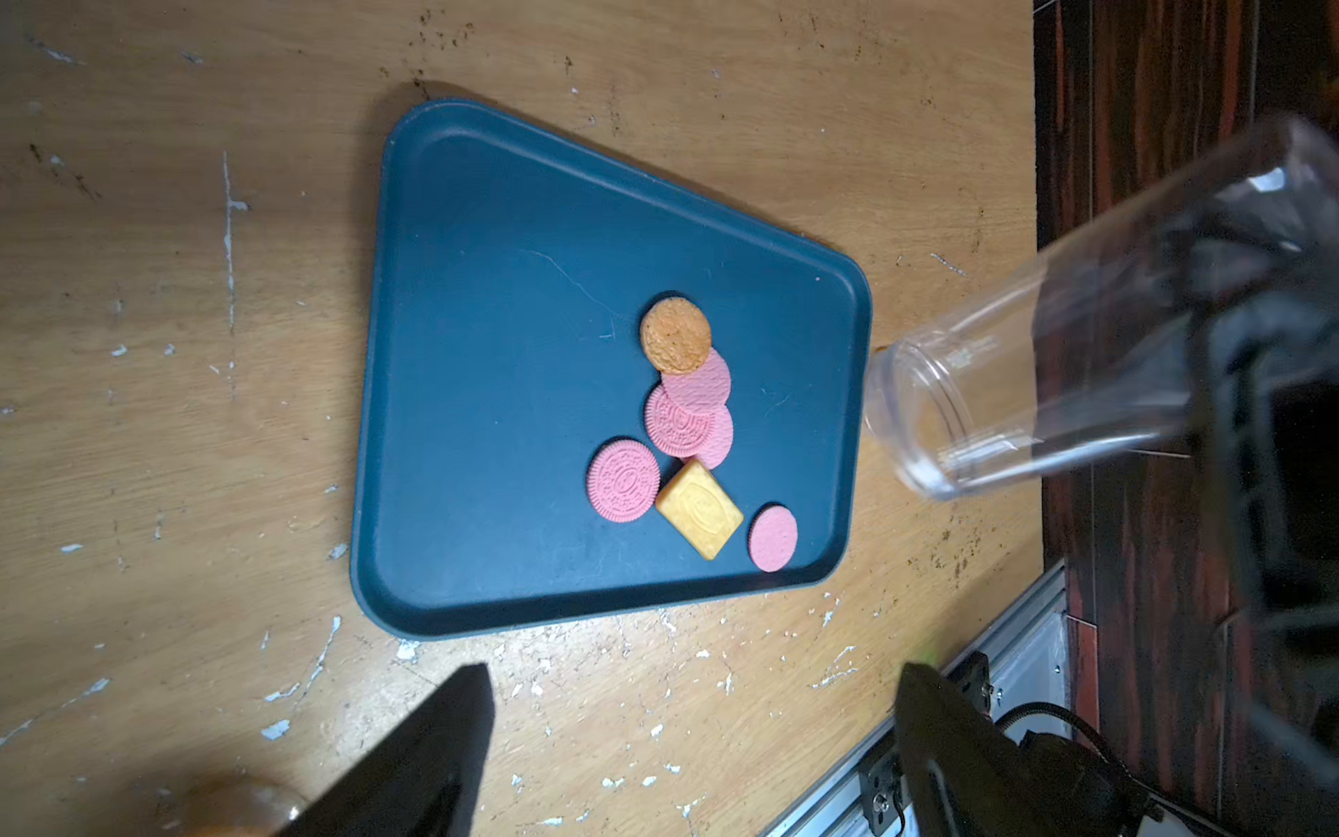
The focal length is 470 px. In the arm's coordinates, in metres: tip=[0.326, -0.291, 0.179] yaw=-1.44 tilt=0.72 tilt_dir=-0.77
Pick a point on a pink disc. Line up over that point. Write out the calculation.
Pink disc: at (621, 478)
Spot straight below the gripper: (497, 522)
Error right in the image ≈ 0.064 m
Error up in the image ≈ 0.016 m
Image right, in the arm's axes = (cos(yaw), sin(yaw)) = (cos(-1.44), sin(-1.44)) = (0.130, -0.991)
Image up, in the arm's axes = (-sin(yaw), cos(yaw)) = (0.991, 0.130)
Move = error right × image right + error up × image up = 0.064 × (0.130, -0.991) + 0.016 × (0.991, 0.130) = (0.024, -0.061) m
Goal = tip + move = (0.326, -0.291) + (0.024, -0.061) = (0.350, -0.352) m
Distance to move = √(0.024² + (-0.061)²) = 0.066 m
Lined up before the move (within 0.02 m)? 0.066 ≥ 0.02, so no
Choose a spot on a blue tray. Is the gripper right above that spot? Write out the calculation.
Blue tray: at (532, 242)
Spot straight below the gripper: (497, 522)
Error right in the image ≈ 0.017 m
Error up in the image ≈ 0.128 m
Image right, in the arm's axes = (cos(yaw), sin(yaw)) = (cos(-1.44), sin(-1.44)) = (0.130, -0.991)
Image up, in the arm's axes = (-sin(yaw), cos(yaw)) = (0.991, 0.130)
Move = error right × image right + error up × image up = 0.017 × (0.130, -0.991) + 0.128 × (0.991, 0.130) = (0.129, 0.000) m
Goal = tip + move = (0.326, -0.291) + (0.129, 0.000) = (0.455, -0.291) m
Distance to move = √(0.129² + 0.000²) = 0.129 m
Lined up (within 0.02 m)? 0.129 ≥ 0.02, so no
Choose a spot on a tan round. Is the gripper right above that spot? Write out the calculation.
Tan round: at (676, 329)
Spot straight below the gripper: (497, 522)
Error right in the image ≈ 0.096 m
Error up in the image ≈ 0.093 m
Image right, in the arm's axes = (cos(yaw), sin(yaw)) = (cos(-1.44), sin(-1.44)) = (0.130, -0.991)
Image up, in the arm's axes = (-sin(yaw), cos(yaw)) = (0.991, 0.130)
Move = error right × image right + error up × image up = 0.096 × (0.130, -0.991) + 0.093 × (0.991, 0.130) = (0.105, -0.083) m
Goal = tip + move = (0.326, -0.291) + (0.105, -0.083) = (0.431, -0.374) m
Distance to move = √(0.105² + (-0.083)²) = 0.134 m
Lined up (within 0.02 m)? 0.134 ≥ 0.02, so no
